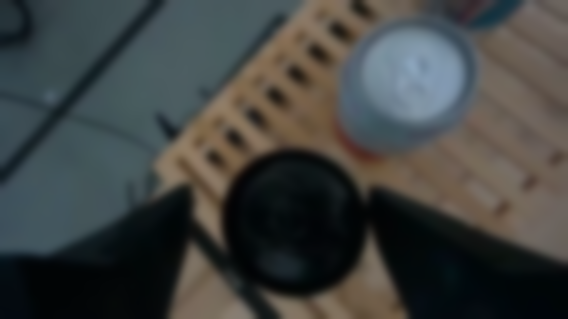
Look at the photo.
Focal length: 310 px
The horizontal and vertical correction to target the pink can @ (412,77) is 59 millimeters to the right and 37 millimeters up.
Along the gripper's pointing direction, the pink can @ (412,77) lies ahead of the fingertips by 47 millimeters.
